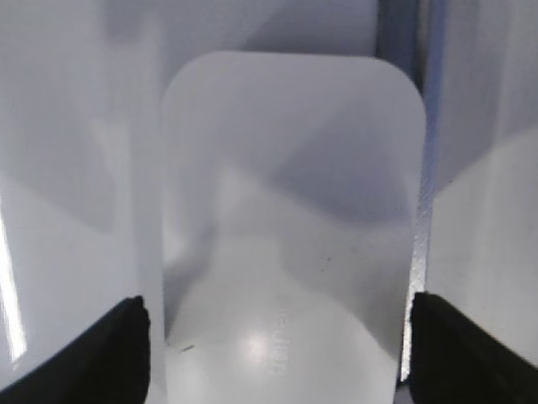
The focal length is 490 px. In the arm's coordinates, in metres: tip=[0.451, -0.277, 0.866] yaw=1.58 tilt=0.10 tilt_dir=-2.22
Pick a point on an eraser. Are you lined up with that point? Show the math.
Eraser: at (289, 201)
Where the gripper would land: (279, 300)
Offset right in the picture ~ 0.003 m
Offset up in the picture ~ 0.028 m
Picture right, in the arm's axes = (cos(yaw), sin(yaw)) = (cos(1.58), sin(1.58)) = (-0.009, 1.000)
Picture up, in the arm's axes = (-sin(yaw), cos(yaw)) = (-1.000, -0.009)
Move = offset right * picture right + offset up * picture up = 0.003 * (-0.009, 1.000) + 0.028 * (-1.000, -0.009) = (-0.028, 0.003) m
Goal = tip + move = (0.451, -0.277) + (-0.028, 0.003) = (0.423, -0.274) m
Length of the move = sqrt((-0.028)**2 + 0.003**2) = 0.028 m
Lined up (within 0.02 m)? 0.028 >= 0.02, so no
